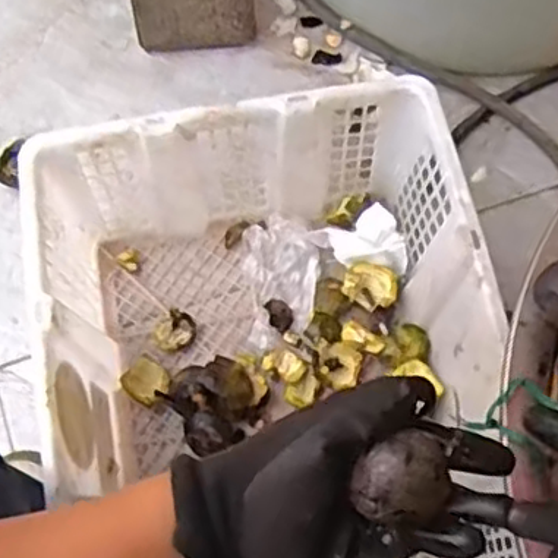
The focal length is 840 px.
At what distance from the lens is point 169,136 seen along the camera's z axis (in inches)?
28.12

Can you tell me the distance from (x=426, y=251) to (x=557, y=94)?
27.7cm

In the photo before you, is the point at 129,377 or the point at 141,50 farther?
the point at 141,50

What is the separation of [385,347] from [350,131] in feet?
0.658

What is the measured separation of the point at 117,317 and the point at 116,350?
0.039 metres

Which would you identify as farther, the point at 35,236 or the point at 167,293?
the point at 167,293

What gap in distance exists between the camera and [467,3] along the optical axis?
2.846ft

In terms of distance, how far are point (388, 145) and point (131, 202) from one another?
9.62 inches

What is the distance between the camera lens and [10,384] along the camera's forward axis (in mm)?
809

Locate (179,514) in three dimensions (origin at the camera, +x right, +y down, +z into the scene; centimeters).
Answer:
(-4.4, 10.5, 36.5)

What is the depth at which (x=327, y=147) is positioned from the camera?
770 mm

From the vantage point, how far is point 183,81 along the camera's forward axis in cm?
91.4

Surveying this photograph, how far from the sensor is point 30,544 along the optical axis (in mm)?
343

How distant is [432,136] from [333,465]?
40.1 centimetres

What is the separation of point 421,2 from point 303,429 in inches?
23.63

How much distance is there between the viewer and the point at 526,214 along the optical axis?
86.4 centimetres

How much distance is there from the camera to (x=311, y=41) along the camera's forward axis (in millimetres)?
929

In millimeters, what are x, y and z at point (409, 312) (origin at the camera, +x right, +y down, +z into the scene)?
(122, 32, 787)

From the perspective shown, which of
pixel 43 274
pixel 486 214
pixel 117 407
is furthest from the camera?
pixel 486 214

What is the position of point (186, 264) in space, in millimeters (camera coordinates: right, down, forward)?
(-92, -14, 840)

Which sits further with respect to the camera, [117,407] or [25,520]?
[117,407]

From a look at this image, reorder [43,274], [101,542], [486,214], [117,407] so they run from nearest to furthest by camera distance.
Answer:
[101,542] < [43,274] < [117,407] < [486,214]

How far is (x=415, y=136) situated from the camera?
747 mm
